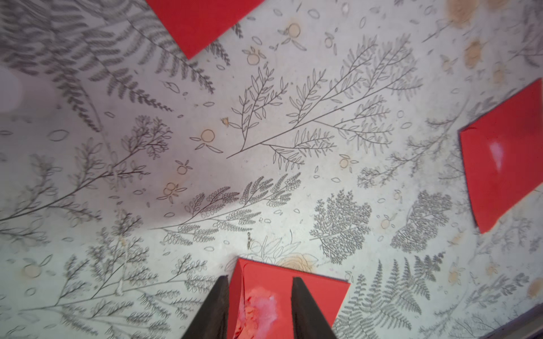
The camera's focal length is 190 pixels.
gripper tip distance to the red envelope located at x=261, y=284 (cm) = 6.7
